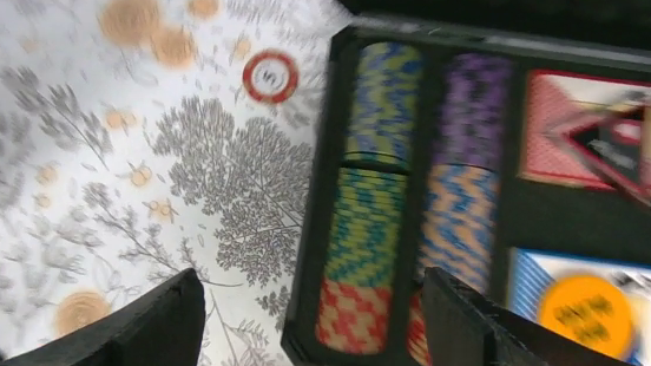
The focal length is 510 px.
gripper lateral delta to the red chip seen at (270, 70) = Left by 31 mm.
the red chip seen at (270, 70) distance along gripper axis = 232 mm.
